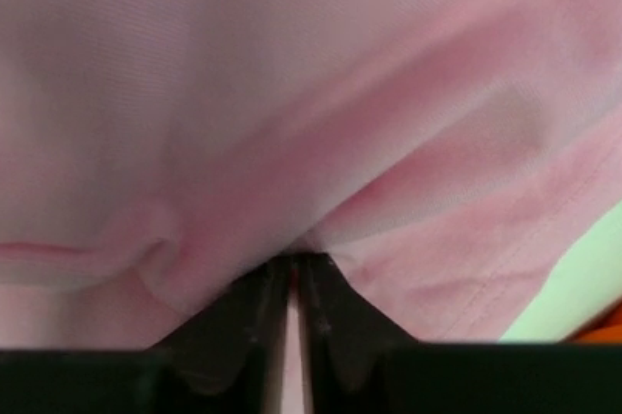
**Question:** Please check if the fingers are aligned to the pink cloth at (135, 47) within 1.3 in.
A: No
B: Yes
**Answer:** A: No

